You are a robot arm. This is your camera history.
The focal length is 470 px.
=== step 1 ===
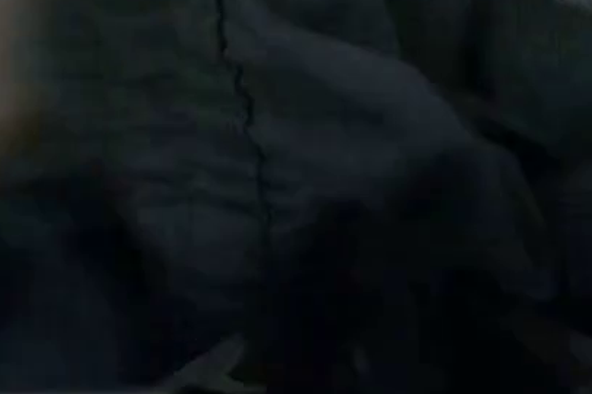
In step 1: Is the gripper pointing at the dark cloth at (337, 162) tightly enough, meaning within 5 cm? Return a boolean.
True
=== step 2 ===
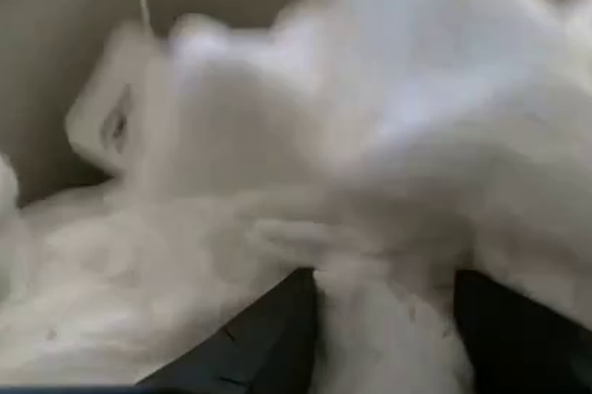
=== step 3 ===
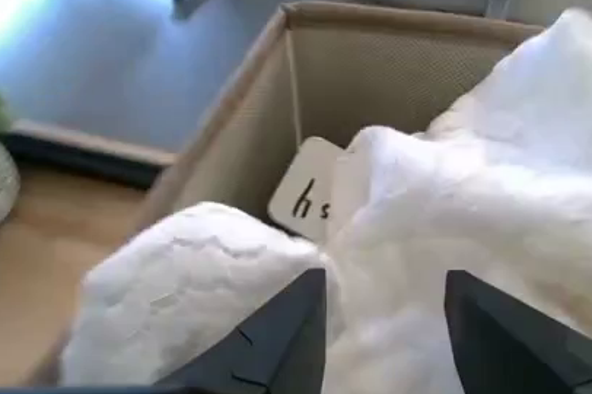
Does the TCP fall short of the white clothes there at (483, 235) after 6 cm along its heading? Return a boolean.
False
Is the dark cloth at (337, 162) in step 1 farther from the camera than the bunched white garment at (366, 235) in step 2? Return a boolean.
True
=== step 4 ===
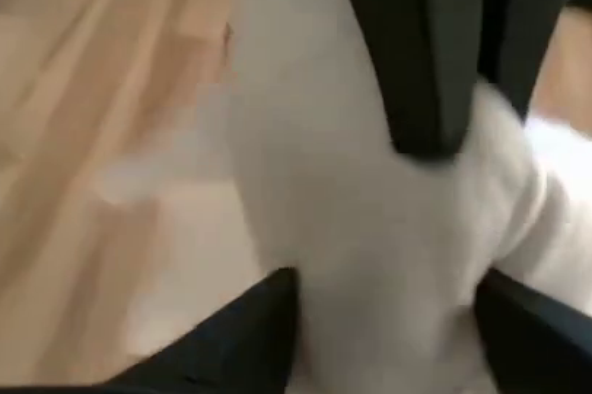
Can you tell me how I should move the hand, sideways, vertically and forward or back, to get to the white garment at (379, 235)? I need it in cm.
Left by 0.4 cm, up by 1.9 cm and back by 1.3 cm
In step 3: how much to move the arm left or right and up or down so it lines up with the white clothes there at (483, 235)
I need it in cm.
Right by 2.8 cm and up by 0.2 cm
